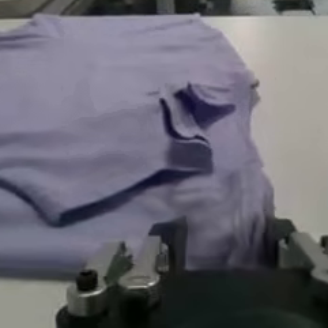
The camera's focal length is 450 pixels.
Q: Compared with the sleeve at 197,125, is point 74,66 farther from the camera?
A: yep
Q: Compared with point 85,159, is point 135,66 farther from the camera?
A: yep
Q: Compared with point 93,157, is point 200,49 farther from the camera?
A: yep
Q: How far back from the lens is point 195,33? I need it in inches.
A: 17.1 inches
Q: Roughly how far is the sleeve at 197,125 from point 200,49 in the actual scene? I need it in inches.
A: 4.9 inches
Q: Depth of point 36,70 from the viewer? I need it in inches.
A: 16.0 inches
